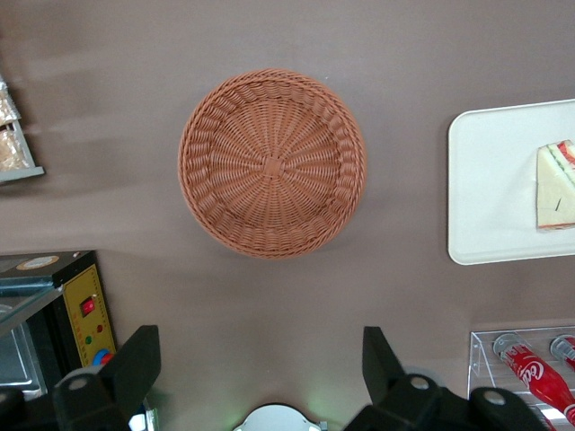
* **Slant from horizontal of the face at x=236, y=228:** 54°
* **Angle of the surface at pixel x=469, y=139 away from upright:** 89°
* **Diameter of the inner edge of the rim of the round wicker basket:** 27cm
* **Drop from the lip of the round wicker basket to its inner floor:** 5cm
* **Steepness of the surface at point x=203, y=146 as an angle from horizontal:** 54°
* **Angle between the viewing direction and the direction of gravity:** 14°
